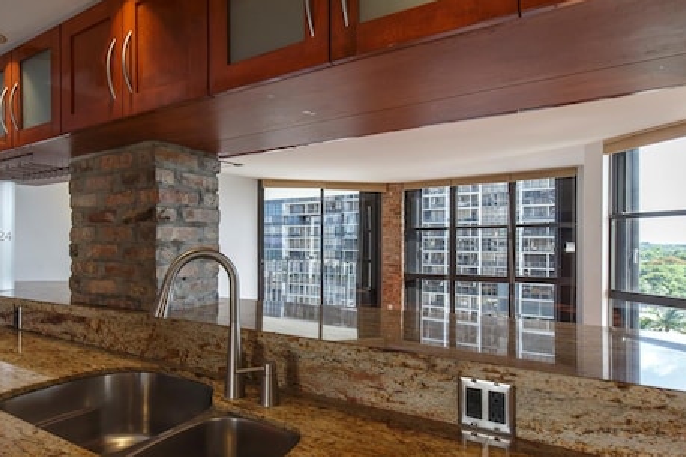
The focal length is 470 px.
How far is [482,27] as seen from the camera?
85 cm

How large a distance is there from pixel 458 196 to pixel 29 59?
19.0 ft

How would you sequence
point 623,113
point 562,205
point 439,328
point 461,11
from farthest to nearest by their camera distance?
point 562,205, point 623,113, point 439,328, point 461,11

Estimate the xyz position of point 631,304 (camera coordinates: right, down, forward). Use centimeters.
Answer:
(238, 64, 413)

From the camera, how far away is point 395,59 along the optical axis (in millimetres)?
980

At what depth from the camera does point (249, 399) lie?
119 cm

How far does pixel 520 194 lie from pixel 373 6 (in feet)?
19.1

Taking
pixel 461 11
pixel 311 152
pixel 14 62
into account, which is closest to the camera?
pixel 461 11

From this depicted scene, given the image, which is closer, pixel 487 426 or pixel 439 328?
pixel 487 426

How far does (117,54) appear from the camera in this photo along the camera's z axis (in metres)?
1.38

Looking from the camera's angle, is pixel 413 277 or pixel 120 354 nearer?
pixel 120 354

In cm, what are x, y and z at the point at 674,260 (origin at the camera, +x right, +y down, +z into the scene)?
(250, 25, 379)

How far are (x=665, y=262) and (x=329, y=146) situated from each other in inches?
112

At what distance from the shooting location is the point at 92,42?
1.46m

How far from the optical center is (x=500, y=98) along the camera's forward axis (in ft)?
4.19

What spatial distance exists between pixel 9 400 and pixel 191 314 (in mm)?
578

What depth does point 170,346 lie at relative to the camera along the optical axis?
152 cm

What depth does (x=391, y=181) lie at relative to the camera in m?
6.90

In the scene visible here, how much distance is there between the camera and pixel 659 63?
1067mm

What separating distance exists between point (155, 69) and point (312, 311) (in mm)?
955

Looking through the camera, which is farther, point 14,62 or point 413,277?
point 413,277

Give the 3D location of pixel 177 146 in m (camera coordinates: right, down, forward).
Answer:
(-0.65, -0.32, 1.78)

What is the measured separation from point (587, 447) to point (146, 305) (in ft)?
4.68
